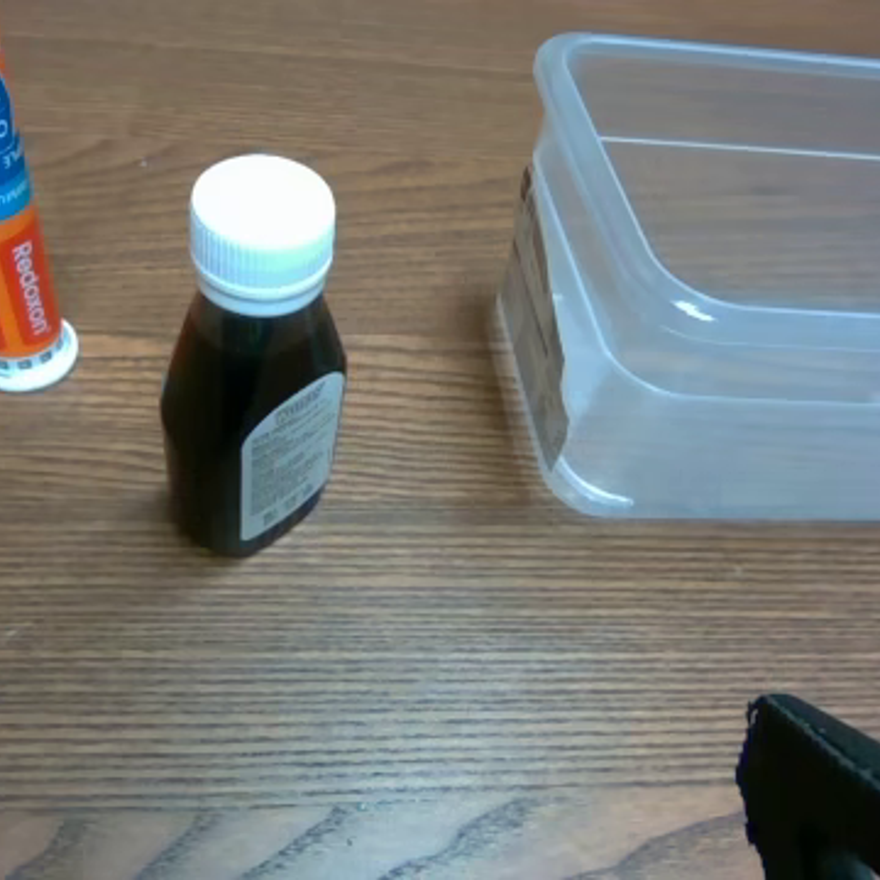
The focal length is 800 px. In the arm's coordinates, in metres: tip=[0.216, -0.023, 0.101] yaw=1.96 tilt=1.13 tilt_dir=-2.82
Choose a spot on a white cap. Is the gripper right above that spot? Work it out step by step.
White cap: pixel (262, 206)
Where the gripper would land: below the image
Gap right in the image ≈ -0.019 m
Gap up in the image ≈ 0.102 m
Image right, in the arm's axes = (cos(yaw), sin(yaw)) = (cos(1.96), sin(1.96)) = (-0.379, 0.925)
Image up, in the arm's axes = (-sin(yaw), cos(yaw)) = (-0.925, -0.379)
Move = gap right × image right + gap up × image up = -0.019 × (-0.379, 0.925) + 0.102 × (-0.925, -0.379) = (-0.087, -0.056) m
New position = tip + move = (0.216, -0.023) + (-0.087, -0.056) = (0.129, -0.079) m
Length of the move = √((-0.087)² + (-0.056)²) = 0.103 m
Lined up (within 0.02 m)? 0.103 ≥ 0.02, so no
